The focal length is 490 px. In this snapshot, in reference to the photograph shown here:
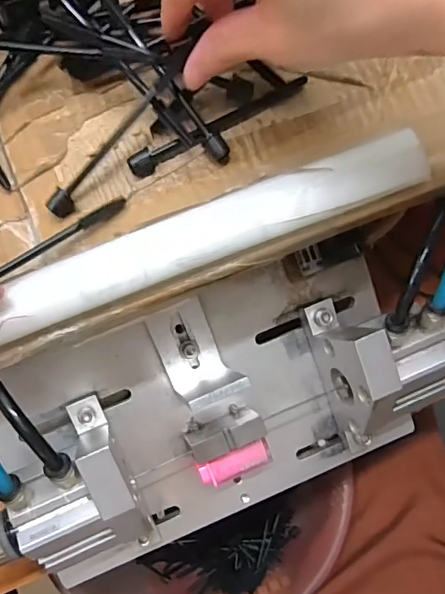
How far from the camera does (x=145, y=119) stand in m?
0.266

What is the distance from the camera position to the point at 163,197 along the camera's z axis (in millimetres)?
256

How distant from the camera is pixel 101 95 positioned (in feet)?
0.888

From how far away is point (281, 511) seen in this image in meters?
0.551

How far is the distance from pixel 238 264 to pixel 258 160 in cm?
5.6

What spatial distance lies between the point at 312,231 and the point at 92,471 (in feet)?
0.550

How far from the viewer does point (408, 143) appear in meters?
0.264

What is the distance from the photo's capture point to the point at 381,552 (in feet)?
1.513

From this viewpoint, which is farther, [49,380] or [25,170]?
[49,380]

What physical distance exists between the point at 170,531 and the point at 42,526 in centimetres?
10.0

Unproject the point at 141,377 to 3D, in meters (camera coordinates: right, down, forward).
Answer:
(-0.054, 0.055, 0.317)

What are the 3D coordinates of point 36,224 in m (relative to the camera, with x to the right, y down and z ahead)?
(-0.094, -0.034, 0.250)

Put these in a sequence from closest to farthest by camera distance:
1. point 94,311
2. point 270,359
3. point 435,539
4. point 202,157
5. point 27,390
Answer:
1. point 94,311
2. point 202,157
3. point 27,390
4. point 270,359
5. point 435,539

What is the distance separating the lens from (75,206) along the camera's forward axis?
251 mm

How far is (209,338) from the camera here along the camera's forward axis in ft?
1.062

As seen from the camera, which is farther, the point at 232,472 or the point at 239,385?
the point at 232,472

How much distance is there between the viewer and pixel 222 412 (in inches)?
13.09

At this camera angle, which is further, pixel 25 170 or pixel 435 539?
pixel 435 539

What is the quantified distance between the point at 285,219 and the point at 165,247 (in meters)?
0.060

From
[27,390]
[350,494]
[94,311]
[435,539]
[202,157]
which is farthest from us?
[350,494]

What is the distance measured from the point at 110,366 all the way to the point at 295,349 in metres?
0.127

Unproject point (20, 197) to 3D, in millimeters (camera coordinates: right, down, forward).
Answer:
(-102, -48, 253)

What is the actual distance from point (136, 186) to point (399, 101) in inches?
5.69
